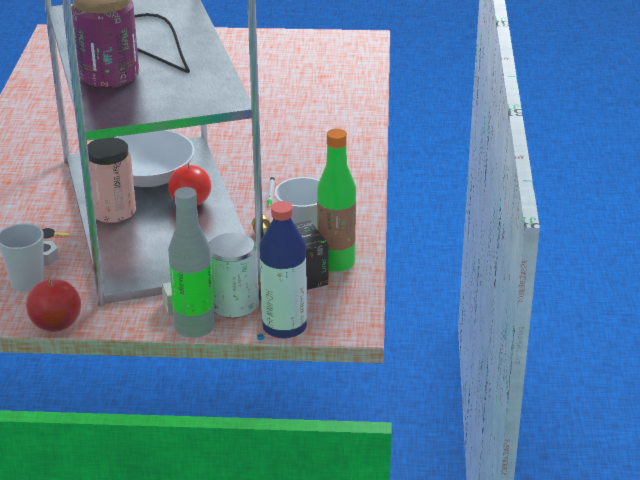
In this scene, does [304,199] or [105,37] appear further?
[304,199]

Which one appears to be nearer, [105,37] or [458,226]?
[105,37]

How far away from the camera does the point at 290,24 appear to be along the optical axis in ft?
15.612

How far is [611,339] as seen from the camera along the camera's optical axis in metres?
3.252

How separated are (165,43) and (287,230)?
421 mm

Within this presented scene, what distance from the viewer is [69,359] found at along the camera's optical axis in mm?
3197

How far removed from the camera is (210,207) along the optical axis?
7.380 feet

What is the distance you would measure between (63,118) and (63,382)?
95.7 centimetres

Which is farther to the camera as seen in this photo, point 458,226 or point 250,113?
point 458,226

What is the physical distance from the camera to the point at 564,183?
385.4 cm

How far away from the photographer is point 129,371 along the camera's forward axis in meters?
3.159

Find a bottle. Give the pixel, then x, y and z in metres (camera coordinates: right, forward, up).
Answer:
(337,204), at (0.027, 2.049, 0.054)

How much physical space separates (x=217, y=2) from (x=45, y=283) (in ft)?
10.145

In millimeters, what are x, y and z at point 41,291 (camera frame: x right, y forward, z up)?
(-404, 1957, -75)

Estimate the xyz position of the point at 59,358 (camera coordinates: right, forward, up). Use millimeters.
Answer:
(-618, 3201, -281)

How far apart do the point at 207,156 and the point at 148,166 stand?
10.8 centimetres

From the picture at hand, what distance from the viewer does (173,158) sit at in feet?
7.745

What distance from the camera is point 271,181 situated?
2.330m
